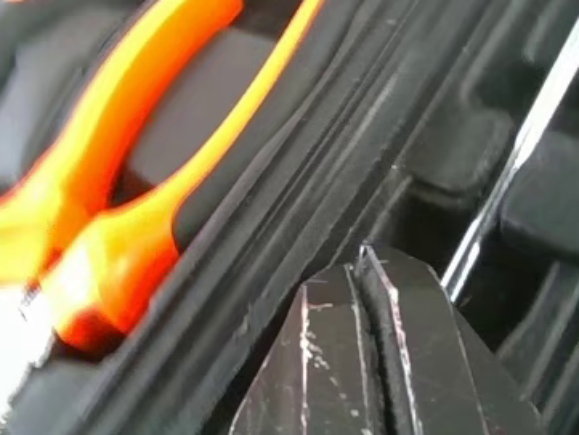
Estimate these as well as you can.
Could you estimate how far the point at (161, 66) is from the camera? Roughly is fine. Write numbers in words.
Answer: Twelve centimetres
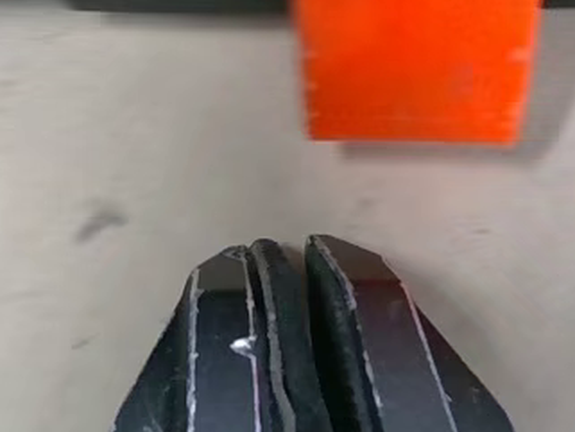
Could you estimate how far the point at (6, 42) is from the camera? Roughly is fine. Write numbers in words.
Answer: Twelve centimetres
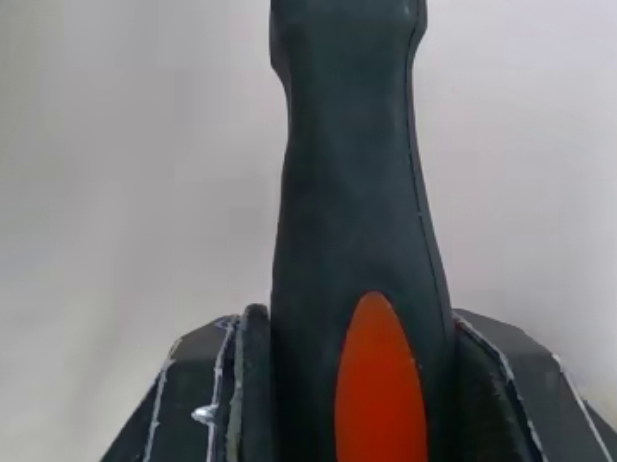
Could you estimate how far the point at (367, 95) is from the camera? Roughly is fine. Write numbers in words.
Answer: Nine centimetres
